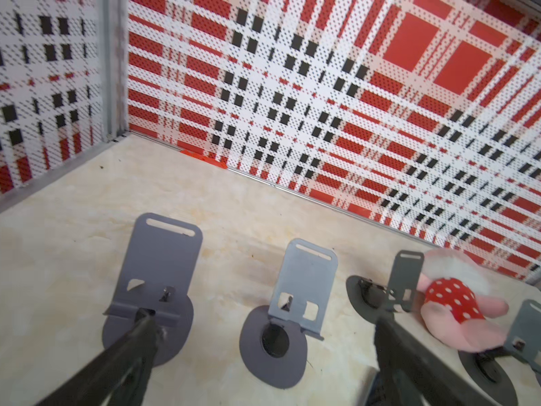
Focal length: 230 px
How far is it from the purple stand at (158, 260) over to the surface at (296, 122)? roughly 42.3 cm
is the purple stand at (158, 260) more distant from the lens than the surface at (474, 247)
(yes/no) no
Ranking the surface at (71, 203) and the surface at (474, 89) by distance from the camera, which comes out farther? the surface at (474, 89)
If you stretched a string from the surface at (474, 247) straight to the surface at (90, 117), how long would it be? roughly 101.4 cm
Looking at this photo, what's the depth of the surface at (366, 26)? roughly 41.5 cm
what depth is the surface at (74, 218) at roughly 30.1 cm
